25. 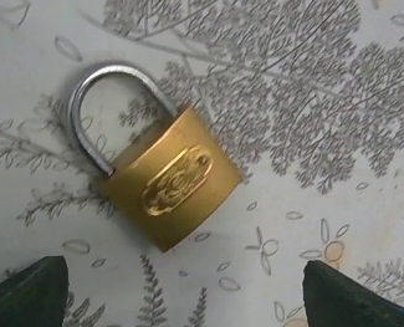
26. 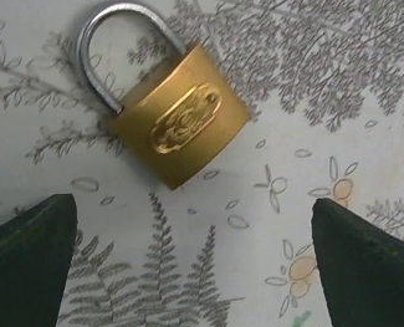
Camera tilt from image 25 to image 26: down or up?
down
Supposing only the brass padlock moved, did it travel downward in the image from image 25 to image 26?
no
